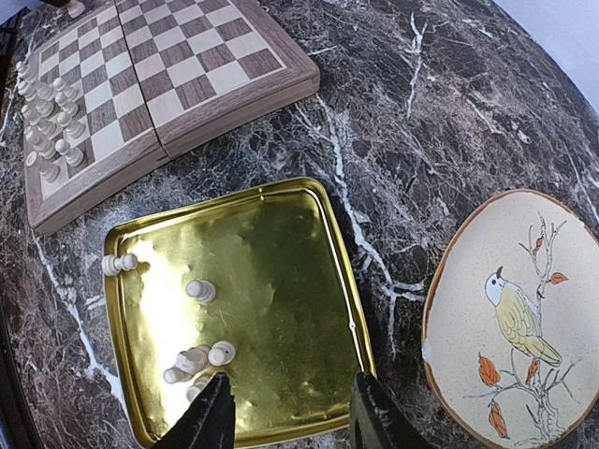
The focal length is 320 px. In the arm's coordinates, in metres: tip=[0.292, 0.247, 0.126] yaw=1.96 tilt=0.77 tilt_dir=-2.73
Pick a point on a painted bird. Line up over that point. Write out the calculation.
Painted bird: pixel (517, 312)
Going straight down, the gripper lands at: (296, 358)
Gap right in the picture ≈ 0.167 m
Gap up in the picture ≈ 0.019 m
Picture right, in the arm's axes = (cos(yaw), sin(yaw)) = (cos(1.96), sin(1.96)) = (-0.379, 0.925)
Picture up, in the arm's axes = (-sin(yaw), cos(yaw)) = (-0.925, -0.379)
Move = gap right × picture right + gap up × picture up = 0.167 × (-0.379, 0.925) + 0.019 × (-0.925, -0.379) = (-0.081, 0.147) m
Goal = tip + move = (0.292, 0.247) + (-0.081, 0.147) = (0.211, 0.394) m
Distance to move = √((-0.081)² + 0.147²) = 0.168 m
Lined up to begin with (within 0.02 m)? 0.168 ≥ 0.02, so no
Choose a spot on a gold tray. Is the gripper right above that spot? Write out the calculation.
Gold tray: pixel (267, 242)
Going straight down, the gripper lands at: (296, 358)
Gap right in the picture ≈ -0.020 m
Gap up in the picture ≈ 0.081 m
Picture right, in the arm's axes = (cos(yaw), sin(yaw)) = (cos(1.96), sin(1.96)) = (-0.379, 0.925)
Picture up, in the arm's axes = (-sin(yaw), cos(yaw)) = (-0.925, -0.379)
Move = gap right × picture right + gap up × picture up = -0.020 × (-0.379, 0.925) + 0.081 × (-0.925, -0.379) = (-0.067, -0.049) m
Goal = tip + move = (0.292, 0.247) + (-0.067, -0.049) = (0.225, 0.198) m
Distance to move = √((-0.067)² + (-0.049)²) = 0.083 m
Lined up (within 0.02 m)? 0.083 ≥ 0.02, so no
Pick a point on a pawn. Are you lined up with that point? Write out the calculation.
Pawn: pixel (113, 264)
Going straight down, the gripper lands at: (296, 358)
Gap right in the picture ≈ -0.134 m
Gap up in the picture ≈ 0.060 m
Picture right, in the arm's axes = (cos(yaw), sin(yaw)) = (cos(1.96), sin(1.96)) = (-0.379, 0.925)
Picture up, in the arm's axes = (-sin(yaw), cos(yaw)) = (-0.925, -0.379)
Move = gap right × picture right + gap up × picture up = -0.134 × (-0.379, 0.925) + 0.060 × (-0.925, -0.379) = (-0.005, -0.147) m
Goal = tip + move = (0.292, 0.247) + (-0.005, -0.147) = (0.287, 0.100) m
Distance to move = √((-0.005)² + (-0.147)²) = 0.147 m
Lined up (within 0.02 m)? 0.147 ≥ 0.02, so no
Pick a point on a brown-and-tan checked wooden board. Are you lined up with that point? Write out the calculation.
Brown-and-tan checked wooden board: pixel (169, 74)
Going straight down, the gripper lands at: (296, 358)
Gap right in the picture ≈ -0.111 m
Gap up in the picture ≈ 0.229 m
Picture right, in the arm's axes = (cos(yaw), sin(yaw)) = (cos(1.96), sin(1.96)) = (-0.379, 0.925)
Picture up, in the arm's axes = (-sin(yaw), cos(yaw)) = (-0.925, -0.379)
Move = gap right × picture right + gap up × picture up = -0.111 × (-0.379, 0.925) + 0.229 × (-0.925, -0.379) = (-0.170, -0.189) m
Goal = tip + move = (0.292, 0.247) + (-0.170, -0.189) = (0.122, 0.058) m
Distance to move = √((-0.170)² + (-0.189)²) = 0.254 m
Lined up (within 0.02 m)? 0.254 ≥ 0.02, so no
